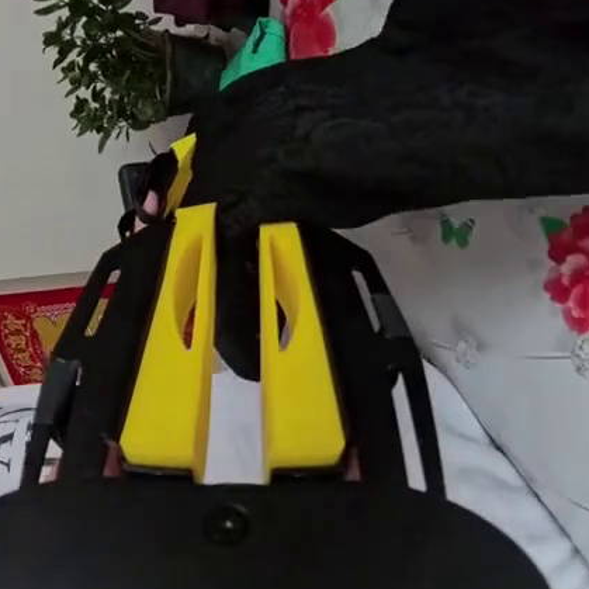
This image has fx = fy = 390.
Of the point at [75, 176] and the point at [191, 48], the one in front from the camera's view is the point at [191, 48].
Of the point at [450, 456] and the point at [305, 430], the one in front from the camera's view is the point at [305, 430].
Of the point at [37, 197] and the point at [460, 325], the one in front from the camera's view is the point at [460, 325].
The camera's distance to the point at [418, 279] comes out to four hundred thirty-six millimetres.
